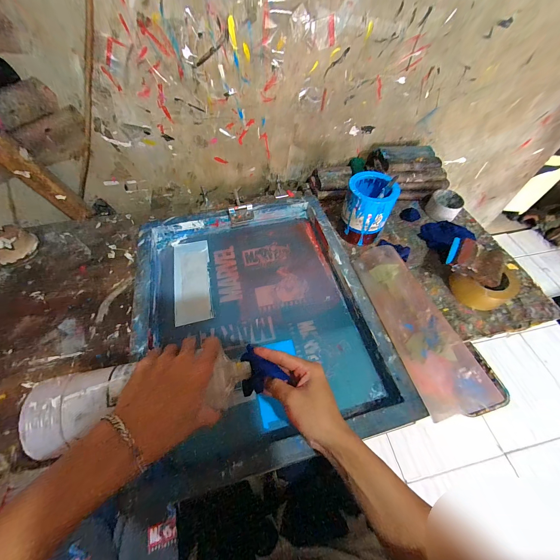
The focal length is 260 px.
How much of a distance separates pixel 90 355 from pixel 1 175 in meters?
0.525

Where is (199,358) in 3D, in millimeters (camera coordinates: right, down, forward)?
(-91, 89, 289)

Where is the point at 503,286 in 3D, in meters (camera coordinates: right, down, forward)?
(0.455, 0.013, 0.519)

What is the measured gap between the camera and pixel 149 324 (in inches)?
19.22

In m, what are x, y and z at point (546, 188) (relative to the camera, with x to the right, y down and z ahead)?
(1.547, -0.533, 1.482)

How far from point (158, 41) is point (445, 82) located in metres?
0.668

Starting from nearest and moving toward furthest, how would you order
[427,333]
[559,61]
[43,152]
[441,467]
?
[427,333], [43,152], [559,61], [441,467]

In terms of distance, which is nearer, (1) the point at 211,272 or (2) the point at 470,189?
(1) the point at 211,272

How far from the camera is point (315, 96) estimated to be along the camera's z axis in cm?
60.6

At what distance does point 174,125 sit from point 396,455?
4.118 ft

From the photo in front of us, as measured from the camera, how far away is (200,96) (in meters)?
0.562

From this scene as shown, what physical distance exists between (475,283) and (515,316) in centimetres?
12.3

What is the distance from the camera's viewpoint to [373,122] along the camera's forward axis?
2.293 ft

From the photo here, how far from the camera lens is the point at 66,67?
481 mm

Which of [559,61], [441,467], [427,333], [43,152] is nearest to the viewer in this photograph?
[427,333]

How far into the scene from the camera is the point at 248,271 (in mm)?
596

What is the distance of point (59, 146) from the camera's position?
56.1 cm

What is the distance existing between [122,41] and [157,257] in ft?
1.335

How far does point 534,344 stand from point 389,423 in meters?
1.272

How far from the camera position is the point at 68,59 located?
0.473m

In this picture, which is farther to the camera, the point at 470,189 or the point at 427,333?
the point at 470,189

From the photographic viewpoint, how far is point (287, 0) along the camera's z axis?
0.469m

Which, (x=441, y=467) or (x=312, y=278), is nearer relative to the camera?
(x=312, y=278)
